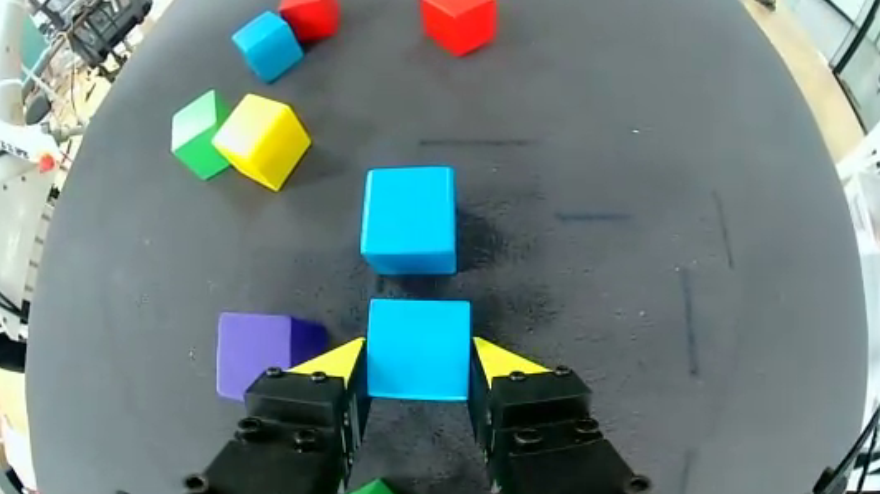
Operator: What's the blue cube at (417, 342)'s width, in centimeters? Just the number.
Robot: 3.0
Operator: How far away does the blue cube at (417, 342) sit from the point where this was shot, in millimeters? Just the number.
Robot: 94
